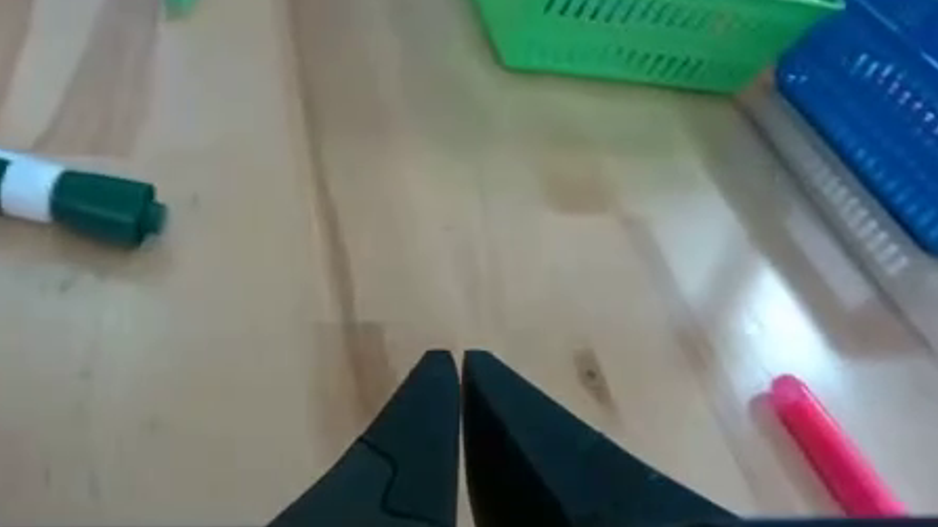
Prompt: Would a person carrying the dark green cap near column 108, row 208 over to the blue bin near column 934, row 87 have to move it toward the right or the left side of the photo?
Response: Right

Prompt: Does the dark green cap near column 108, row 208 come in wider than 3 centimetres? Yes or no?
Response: No

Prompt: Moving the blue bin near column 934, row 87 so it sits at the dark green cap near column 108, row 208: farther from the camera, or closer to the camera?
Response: Closer

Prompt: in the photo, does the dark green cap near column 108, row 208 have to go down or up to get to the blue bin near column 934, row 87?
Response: Up

